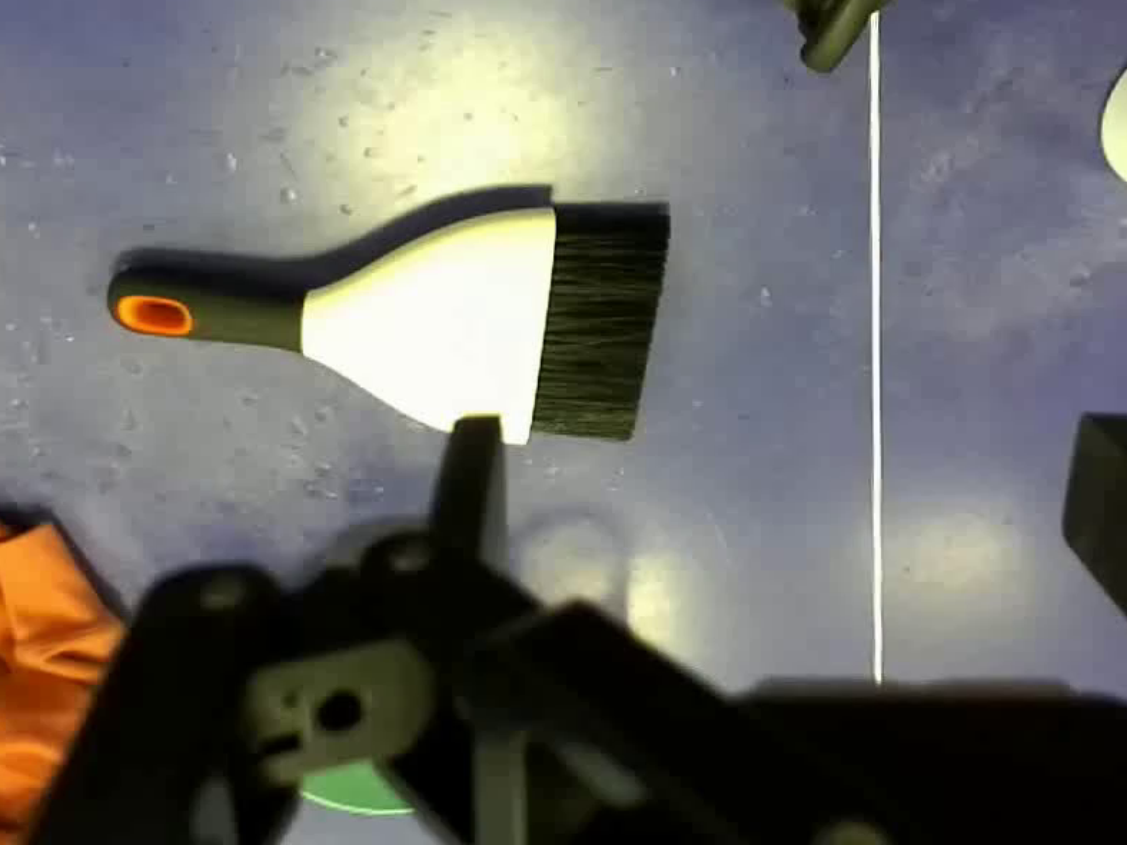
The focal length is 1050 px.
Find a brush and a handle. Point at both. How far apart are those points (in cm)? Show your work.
Brush: pixel (492, 325), depth ≈ 57.3 cm
Handle: pixel (168, 303), depth ≈ 55.8 cm
Difference across the image ≈ 17.2 cm
Depth difference = 57.3 − 55.8 = 1.5 cm
Straight-line distance = √(difference across the image² + depth difference²) = √(17.2² + 1.5²) = 17.3 cm
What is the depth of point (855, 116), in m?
0.547
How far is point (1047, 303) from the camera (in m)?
0.619
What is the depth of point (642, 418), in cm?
64.2
